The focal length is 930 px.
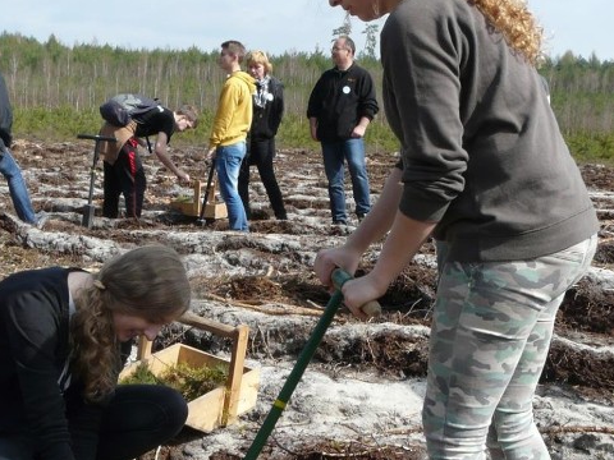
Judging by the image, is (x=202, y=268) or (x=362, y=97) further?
(x=362, y=97)

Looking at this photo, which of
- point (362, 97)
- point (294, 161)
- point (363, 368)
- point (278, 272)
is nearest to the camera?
point (363, 368)

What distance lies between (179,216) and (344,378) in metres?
5.62

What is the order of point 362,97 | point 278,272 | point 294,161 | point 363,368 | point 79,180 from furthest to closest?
point 294,161
point 79,180
point 362,97
point 278,272
point 363,368

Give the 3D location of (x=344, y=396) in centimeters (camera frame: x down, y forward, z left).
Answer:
(81, 446, -18)

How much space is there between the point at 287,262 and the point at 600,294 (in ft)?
7.96

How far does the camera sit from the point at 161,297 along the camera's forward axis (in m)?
2.75

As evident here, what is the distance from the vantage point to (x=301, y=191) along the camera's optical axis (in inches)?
497

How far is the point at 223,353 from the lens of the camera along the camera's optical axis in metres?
5.13

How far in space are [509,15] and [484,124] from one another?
10.3 inches

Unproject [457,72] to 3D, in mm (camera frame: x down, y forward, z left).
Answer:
(-355, 2106, -338)

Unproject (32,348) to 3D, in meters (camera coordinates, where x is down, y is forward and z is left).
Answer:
(0.36, 2.79, 0.83)

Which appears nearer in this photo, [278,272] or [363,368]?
[363,368]

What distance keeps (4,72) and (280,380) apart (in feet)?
97.7

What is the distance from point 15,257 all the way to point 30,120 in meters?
18.2

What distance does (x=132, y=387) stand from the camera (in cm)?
344

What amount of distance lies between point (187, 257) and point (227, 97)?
6.01 ft

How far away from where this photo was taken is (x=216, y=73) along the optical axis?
32.5m

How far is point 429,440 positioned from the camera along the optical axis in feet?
7.72

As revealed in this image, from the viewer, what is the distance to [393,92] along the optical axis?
7.00 feet

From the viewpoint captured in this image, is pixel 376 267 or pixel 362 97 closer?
pixel 376 267

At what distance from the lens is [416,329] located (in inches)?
205

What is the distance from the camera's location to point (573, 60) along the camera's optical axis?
36.3m
